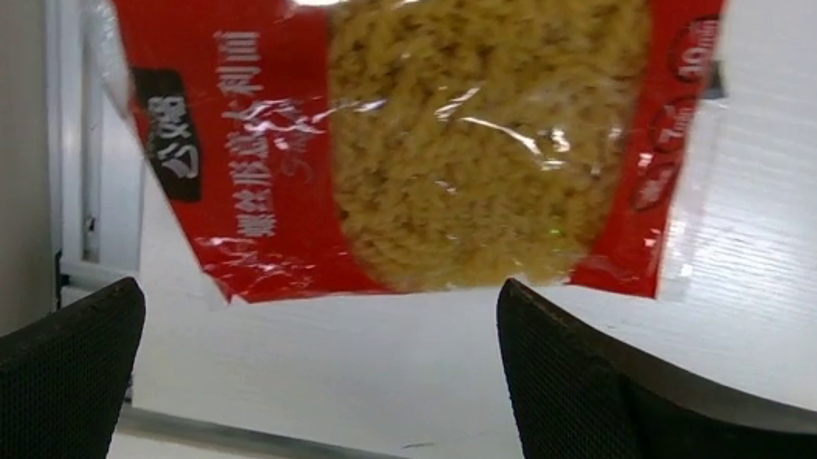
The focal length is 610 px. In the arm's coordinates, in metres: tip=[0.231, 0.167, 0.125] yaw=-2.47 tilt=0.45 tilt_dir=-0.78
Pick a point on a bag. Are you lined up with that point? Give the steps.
Bag: pixel (419, 72)
Going straight down, the gripper lands at: (337, 184)
Gap right in the picture ≈ 0.026 m
Gap up in the picture ≈ 0.039 m
Picture right, in the arm's axes = (cos(yaw), sin(yaw)) = (cos(-2.47), sin(-2.47)) = (-0.783, -0.622)
Picture up, in the arm's axes = (-sin(yaw), cos(yaw)) = (0.622, -0.783)
Move = gap right * picture right + gap up * picture up = 0.026 * (-0.783, -0.622) + 0.039 * (0.622, -0.783) = (0.004, -0.047) m
New position = tip + move = (0.231, 0.167) + (0.004, -0.047) = (0.235, 0.120) m
Distance to move = sqrt(0.004^2 + (-0.047)^2) = 0.047 m
Lined up (within 0.02 m)? 0.047 >= 0.02, so no
